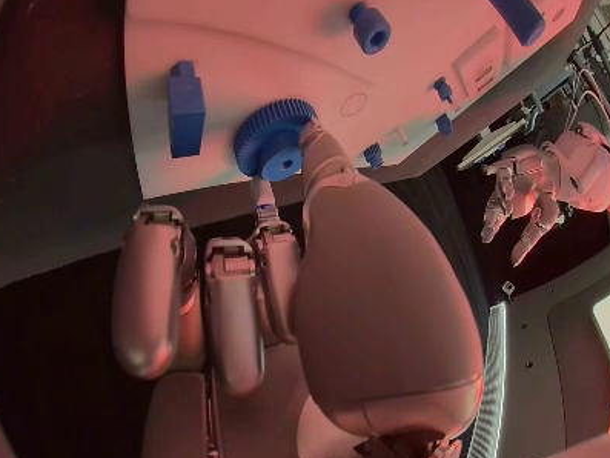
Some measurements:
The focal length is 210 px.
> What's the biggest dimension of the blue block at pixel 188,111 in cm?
3 cm
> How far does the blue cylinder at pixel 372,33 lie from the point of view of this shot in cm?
6 cm
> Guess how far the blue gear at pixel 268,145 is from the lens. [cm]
12 cm
